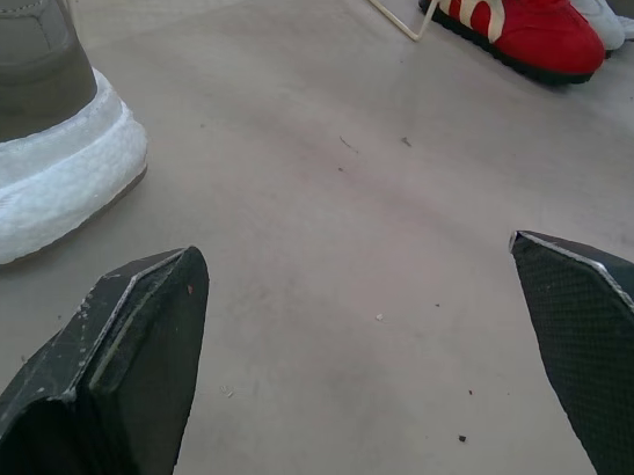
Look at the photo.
whats closer to the camera the point at (461, 172) or the point at (345, 404)
A: the point at (461, 172)
B: the point at (345, 404)
B

How much distance separates the camera from the point at (458, 393)?
A: 0.158 m
B: 0.110 m
A

The point at (92, 328): more than 0.03 m from the lens or not?
A: No
B: Yes
B

Who is nearer to the camera, the point at (99, 128) or the point at (575, 311)?
A: the point at (99, 128)
B: the point at (575, 311)
B

I'd like to know the distance between the point at (575, 311) and the point at (92, 328).
A: 0.052 m
B: 0.077 m
B

